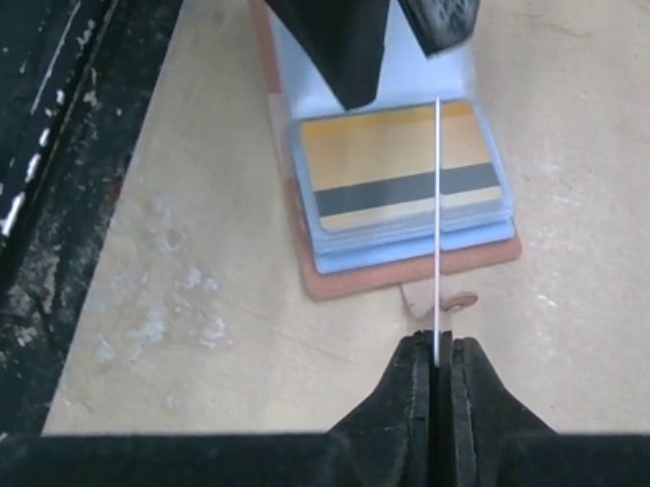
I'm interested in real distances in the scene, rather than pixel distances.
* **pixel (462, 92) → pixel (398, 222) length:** 8 centimetres
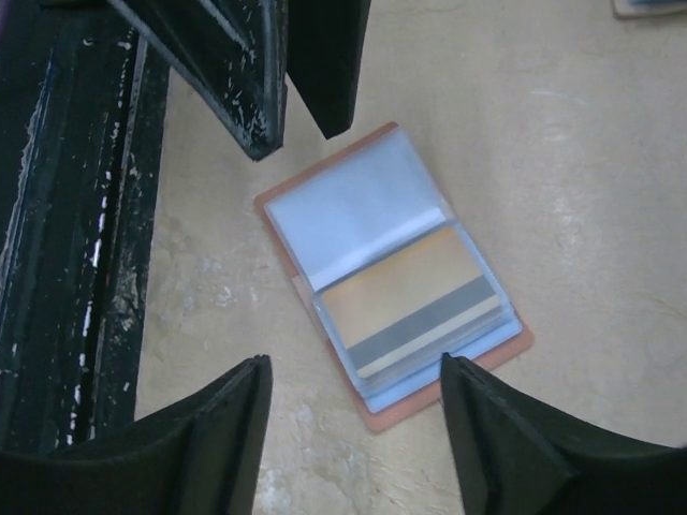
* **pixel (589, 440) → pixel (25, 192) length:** 38 centimetres
